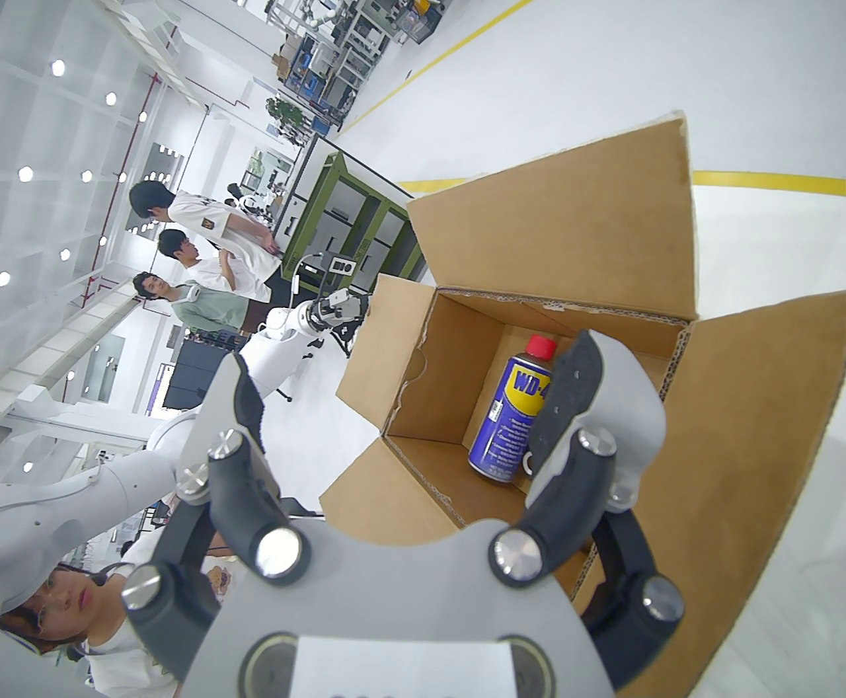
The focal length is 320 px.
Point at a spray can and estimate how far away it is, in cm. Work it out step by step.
Position in the image: (500, 444)
Opposite edges: (487, 477), (546, 338)
Size in pixels = √((546 - 487)² + (477 - 338)²) = 151 px
Actual size ≈ 19.1 cm
Depth = focal length × actual size / size in pixels = 320 × 19.1 / 151 = 40.5 cm
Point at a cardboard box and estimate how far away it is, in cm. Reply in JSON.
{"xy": [565, 243], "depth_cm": 23.0}
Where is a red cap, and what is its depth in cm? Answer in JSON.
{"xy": [538, 348], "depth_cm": 39.5}
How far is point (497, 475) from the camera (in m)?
0.393
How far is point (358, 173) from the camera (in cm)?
167.5
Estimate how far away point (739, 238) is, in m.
0.294
